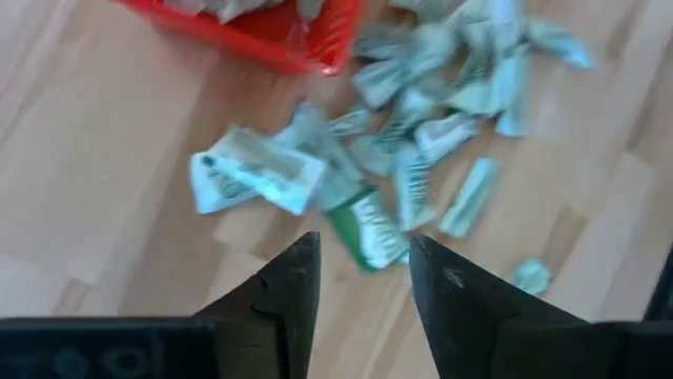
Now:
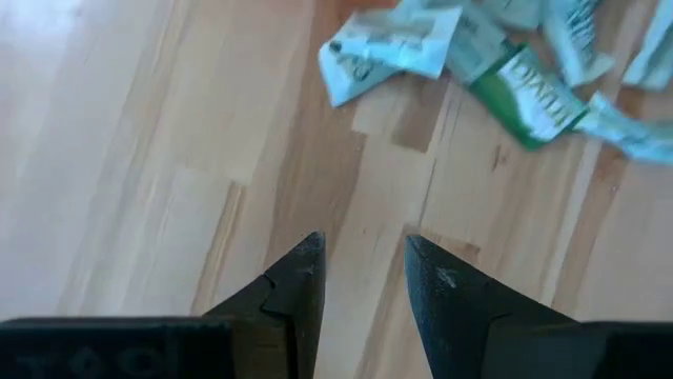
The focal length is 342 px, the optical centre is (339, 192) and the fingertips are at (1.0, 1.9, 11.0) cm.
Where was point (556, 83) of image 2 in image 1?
[393, 223]
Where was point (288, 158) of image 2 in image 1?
[142, 259]
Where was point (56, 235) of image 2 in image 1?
out of view
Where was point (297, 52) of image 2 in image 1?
[170, 149]
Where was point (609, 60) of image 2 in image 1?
[432, 212]
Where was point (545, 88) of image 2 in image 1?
[384, 227]
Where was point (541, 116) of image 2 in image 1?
[378, 248]
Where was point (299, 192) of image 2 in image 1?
[149, 294]
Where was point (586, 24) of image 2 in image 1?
[420, 183]
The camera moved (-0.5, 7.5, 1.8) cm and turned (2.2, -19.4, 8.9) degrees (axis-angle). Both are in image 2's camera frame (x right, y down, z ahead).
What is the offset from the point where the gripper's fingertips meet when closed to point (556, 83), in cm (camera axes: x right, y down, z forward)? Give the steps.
Match in image 1: (393, 223)
Lens distortion: small
Corrected for the turn = (393, 223) rotated by (-2.2, 19.4, -8.9) degrees = (530, 221)
Shift in y = 221 - 83 = 138 px
Pixels from centre = 221 - 192 = 29 px
Depth = (focal length * move down - pixels from centre * move ahead) / shift = (342 * 7.5 - 29 * 1.8) / 138 = (2565 - 52.2) / 138 = 2512.8 / 138 = 18.2 cm
Right of the camera: about 11.7 cm
Down from the camera: about -5.9 cm
From the fingertips = (right, down, depth) - fingertips = (11.7, -5.9, 18.2) - (1.0, 1.9, 11.0) = (10.7, -7.8, 7.2) cm
Between the fingers? no
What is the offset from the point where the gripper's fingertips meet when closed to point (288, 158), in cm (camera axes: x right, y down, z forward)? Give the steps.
Match in image 1: (142, 259)
Lens distortion: small
Corrected for the turn = (142, 259) rotated by (-2.2, 19.4, -8.9) degrees = (286, 282)
Shift in y = 282 - 158 = 124 px
Pixels from centre = 282 - 192 = 90 px
Depth = (focal length * move down - pixels from centre * move ahead) / shift = (342 * 7.5 - 90 * 1.8) / 124 = (2565 - 162) / 124 = 2403 / 124 = 19.4 cm
Right of the camera = (x - centre x) * depth / focal length = (288 - 339) * 19.4 / 342 = -2.9 cm
Down from the camera = (y - centre y) * depth / focal length = (158 - 192) * 19.4 / 342 = -1.9 cm
From the fingertips = (right, down, depth) - fingertips = (-2.9, -1.9, 19.4) - (1.0, 1.9, 11.0) = (-3.9, -3.8, 8.4) cm
Between the fingers? no
